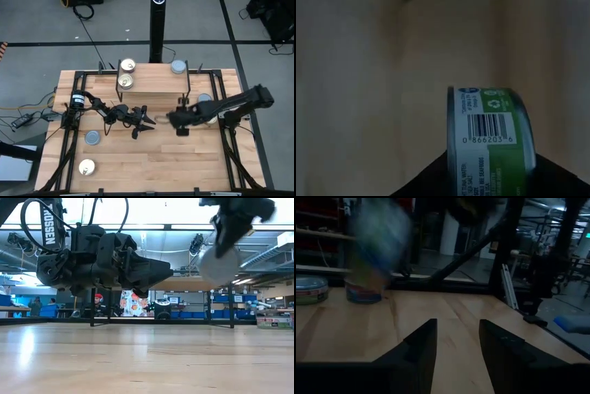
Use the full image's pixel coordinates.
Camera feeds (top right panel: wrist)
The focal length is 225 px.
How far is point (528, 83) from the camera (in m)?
0.302
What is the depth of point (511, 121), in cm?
8.5
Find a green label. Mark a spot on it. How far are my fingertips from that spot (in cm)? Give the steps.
Where the fingertips would meet: at (490, 157), depth ≈ 10.9 cm
Green label: at (507, 180), depth ≈ 7.7 cm
Forward = object depth − fingertip depth = 7.7 − 10.9 = -3.2 cm
Right of the fingertips ≈ 0.3 cm
Down from the fingertips ≈ 0.3 cm
Straight-line distance = √(forward² + right² + down²) = √((-3.2)² + 0.3² + 0.3²) = 3.2 cm
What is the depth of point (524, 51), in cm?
30.1
